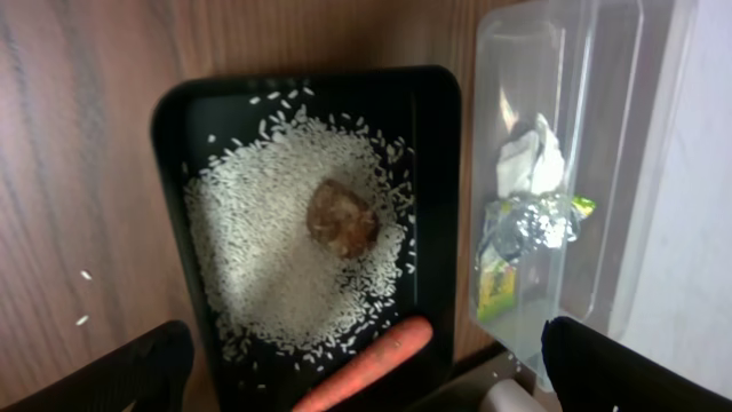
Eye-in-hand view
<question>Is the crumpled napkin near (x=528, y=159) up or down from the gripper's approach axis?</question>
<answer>down</answer>
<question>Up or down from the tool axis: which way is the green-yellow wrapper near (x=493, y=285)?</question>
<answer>down</answer>
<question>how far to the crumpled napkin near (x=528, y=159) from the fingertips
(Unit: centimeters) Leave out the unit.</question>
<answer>29.5</answer>
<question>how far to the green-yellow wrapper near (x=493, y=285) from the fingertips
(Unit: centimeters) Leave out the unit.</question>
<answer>30.1</answer>
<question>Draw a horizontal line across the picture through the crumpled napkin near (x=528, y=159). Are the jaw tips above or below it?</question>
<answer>below</answer>
